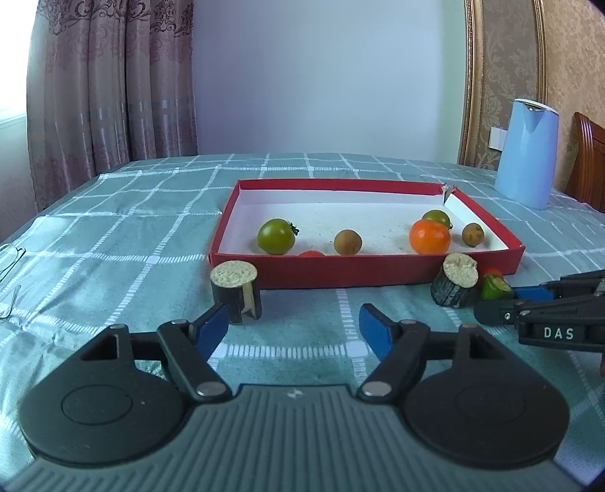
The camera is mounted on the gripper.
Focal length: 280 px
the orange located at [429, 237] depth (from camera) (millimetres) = 257
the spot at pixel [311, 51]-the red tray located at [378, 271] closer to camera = red tray located at [378, 271]
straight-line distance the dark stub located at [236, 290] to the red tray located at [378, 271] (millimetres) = 112
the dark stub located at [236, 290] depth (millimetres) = 179
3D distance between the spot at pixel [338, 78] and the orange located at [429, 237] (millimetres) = 1025
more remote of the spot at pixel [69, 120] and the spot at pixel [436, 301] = spot at pixel [69, 120]
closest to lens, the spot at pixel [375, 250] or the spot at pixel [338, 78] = spot at pixel [375, 250]
